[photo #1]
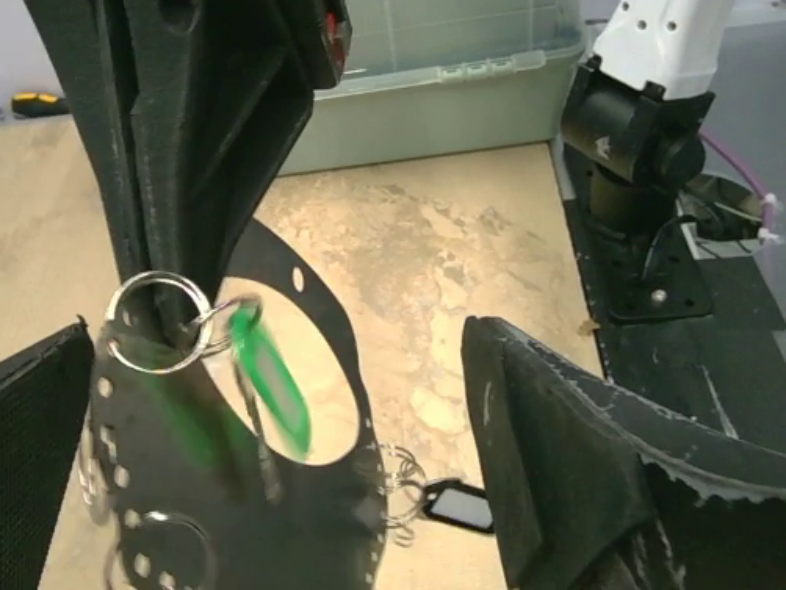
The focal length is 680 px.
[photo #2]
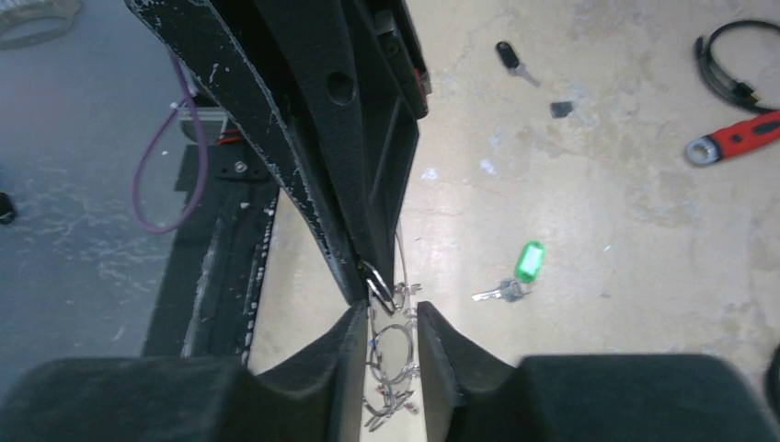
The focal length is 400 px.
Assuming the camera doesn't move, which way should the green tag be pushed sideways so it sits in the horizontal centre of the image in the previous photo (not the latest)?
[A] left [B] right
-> B
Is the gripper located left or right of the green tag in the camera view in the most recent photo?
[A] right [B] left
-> B
